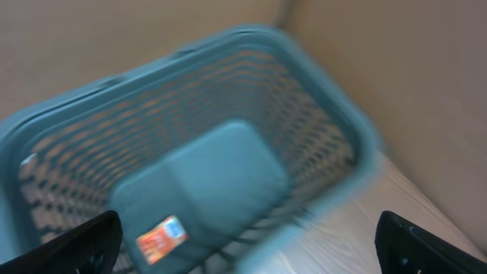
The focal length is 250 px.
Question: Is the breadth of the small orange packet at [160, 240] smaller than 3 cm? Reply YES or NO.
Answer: NO.

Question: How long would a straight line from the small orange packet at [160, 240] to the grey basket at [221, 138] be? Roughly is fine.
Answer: ~25 cm

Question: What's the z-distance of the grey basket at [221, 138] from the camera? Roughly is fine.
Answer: Somewhere near 59 cm.

